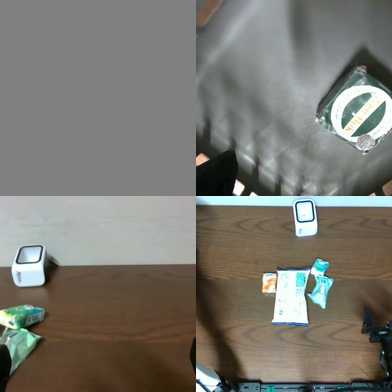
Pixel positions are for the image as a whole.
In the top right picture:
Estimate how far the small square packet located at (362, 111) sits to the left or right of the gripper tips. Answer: 3.9 cm to the right.
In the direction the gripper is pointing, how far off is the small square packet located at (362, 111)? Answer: Approximately 6.5 cm.
